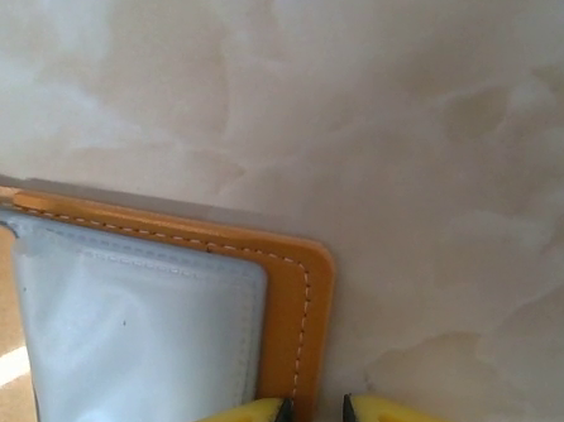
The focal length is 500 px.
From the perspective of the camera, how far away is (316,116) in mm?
79

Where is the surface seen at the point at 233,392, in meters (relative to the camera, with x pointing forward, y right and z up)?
(0.091, -0.009, -0.034)

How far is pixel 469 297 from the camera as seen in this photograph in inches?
3.20

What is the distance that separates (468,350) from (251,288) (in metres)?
0.039

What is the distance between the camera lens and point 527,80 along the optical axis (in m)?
0.071

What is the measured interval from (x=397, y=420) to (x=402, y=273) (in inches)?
0.93

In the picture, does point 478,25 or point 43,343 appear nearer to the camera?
point 478,25

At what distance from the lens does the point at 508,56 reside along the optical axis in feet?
0.233

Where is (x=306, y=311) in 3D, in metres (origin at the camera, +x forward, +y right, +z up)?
(0.087, 0.004, -0.018)

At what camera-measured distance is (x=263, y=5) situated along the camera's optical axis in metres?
0.077

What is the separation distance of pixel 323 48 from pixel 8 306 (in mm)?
76

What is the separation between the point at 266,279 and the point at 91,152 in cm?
3.7

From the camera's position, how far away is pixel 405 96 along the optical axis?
75 mm

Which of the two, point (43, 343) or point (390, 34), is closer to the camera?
point (390, 34)

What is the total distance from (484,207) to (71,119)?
7.1 centimetres

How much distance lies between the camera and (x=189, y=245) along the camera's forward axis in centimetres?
8.8

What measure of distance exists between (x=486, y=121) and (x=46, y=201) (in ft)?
0.249

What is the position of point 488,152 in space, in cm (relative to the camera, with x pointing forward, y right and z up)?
(7.5, 3.2, 0.9)

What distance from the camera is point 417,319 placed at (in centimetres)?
8.4

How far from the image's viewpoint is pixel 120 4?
8.1cm
